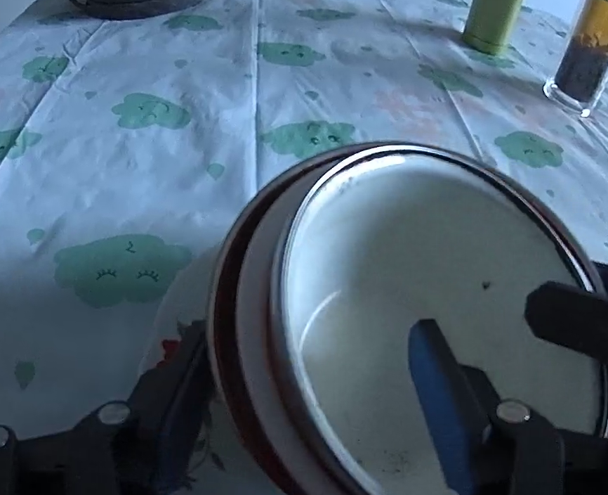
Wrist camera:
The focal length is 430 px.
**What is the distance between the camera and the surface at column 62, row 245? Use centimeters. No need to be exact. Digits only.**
21

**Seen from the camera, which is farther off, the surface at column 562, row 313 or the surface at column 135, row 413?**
surface at column 562, row 313

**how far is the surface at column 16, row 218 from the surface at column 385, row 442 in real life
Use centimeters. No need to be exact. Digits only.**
23

